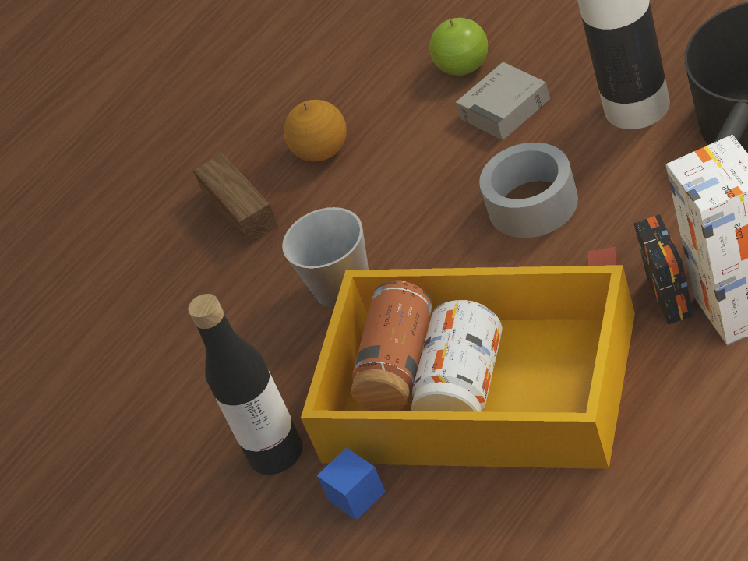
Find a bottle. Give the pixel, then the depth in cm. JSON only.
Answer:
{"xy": [245, 392], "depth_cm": 182.1}

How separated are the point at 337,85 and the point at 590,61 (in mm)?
321

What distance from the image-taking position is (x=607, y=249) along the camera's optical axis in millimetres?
1962

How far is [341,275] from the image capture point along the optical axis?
2002 millimetres

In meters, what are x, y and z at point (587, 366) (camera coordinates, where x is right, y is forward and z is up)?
(0.219, 1.894, -0.088)

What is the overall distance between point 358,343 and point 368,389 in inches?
5.26

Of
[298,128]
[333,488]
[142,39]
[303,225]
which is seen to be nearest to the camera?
[333,488]

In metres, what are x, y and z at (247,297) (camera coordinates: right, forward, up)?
(-0.143, 2.101, -0.019)

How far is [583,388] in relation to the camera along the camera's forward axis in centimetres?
187.6

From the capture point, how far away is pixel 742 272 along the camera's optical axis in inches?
71.03

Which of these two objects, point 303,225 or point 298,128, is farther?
point 298,128

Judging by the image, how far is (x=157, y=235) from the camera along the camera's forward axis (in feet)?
7.262

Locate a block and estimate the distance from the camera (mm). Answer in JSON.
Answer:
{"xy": [235, 198], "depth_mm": 2160}

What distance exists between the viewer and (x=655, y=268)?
1.849m

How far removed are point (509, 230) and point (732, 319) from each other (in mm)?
305

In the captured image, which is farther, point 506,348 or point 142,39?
point 142,39

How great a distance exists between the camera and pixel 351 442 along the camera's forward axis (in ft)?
6.121

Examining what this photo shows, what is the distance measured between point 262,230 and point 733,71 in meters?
0.572

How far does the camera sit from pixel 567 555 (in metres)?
1.747
